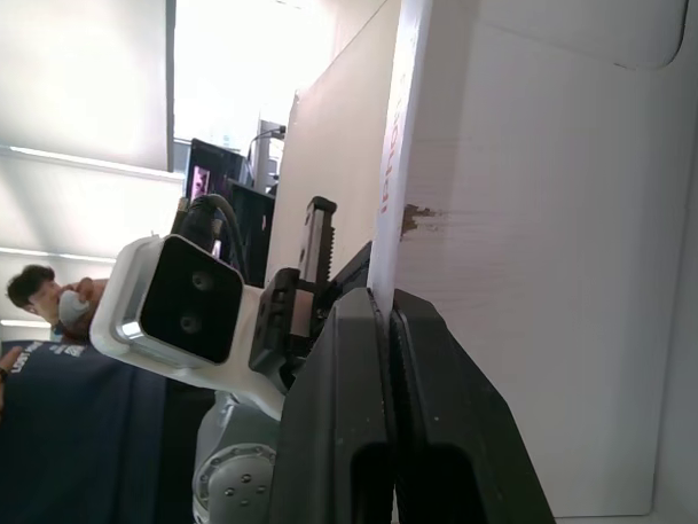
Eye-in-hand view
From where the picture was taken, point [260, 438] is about 24 cm away.
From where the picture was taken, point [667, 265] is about 17 cm away.
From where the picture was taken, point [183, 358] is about 16 cm away.
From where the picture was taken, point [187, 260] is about 17 cm away.
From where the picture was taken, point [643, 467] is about 17 cm away.
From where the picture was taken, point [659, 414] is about 17 cm away.
